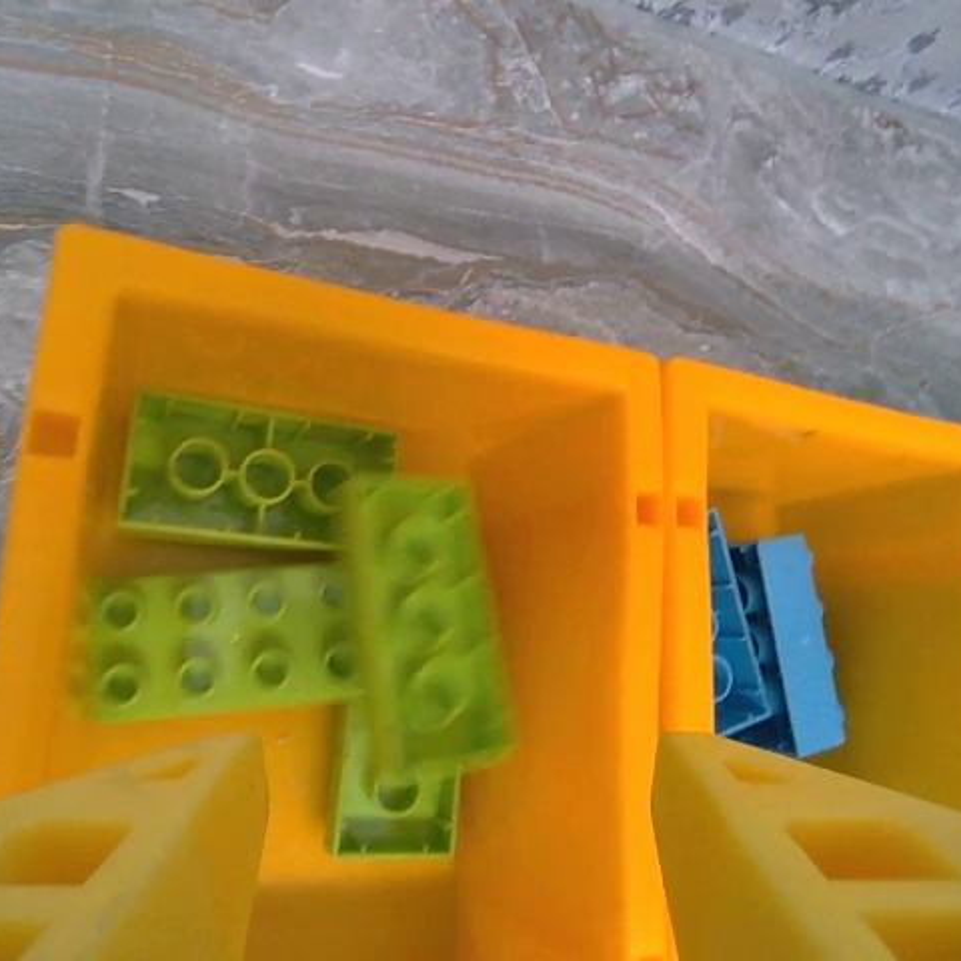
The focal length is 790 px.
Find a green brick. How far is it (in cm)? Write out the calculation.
Position in the image: (235, 639)
Edge pixels: (89, 652), (348, 630)
Size in pixels = sqrt((348 - 89)^2 + (652 - 630)^2) = 260 px
True size: about 5.7 cm
Depth = focal length * true size / size in pixels = 790 * 5.7 / 260 = 17.3 cm
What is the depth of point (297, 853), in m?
0.194
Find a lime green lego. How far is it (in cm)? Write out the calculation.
Position in the image: (219, 471)
Edge pixels: (246, 543), (268, 410)
Size in pixels = sqrt((268 - 246)^2 + (543 - 410)^2) = 135 px
True size: about 3.1 cm
Depth = focal length * true size / size in pixels = 790 * 3.1 / 135 = 18.1 cm
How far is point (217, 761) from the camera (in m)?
0.080
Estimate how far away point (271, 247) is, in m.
0.221
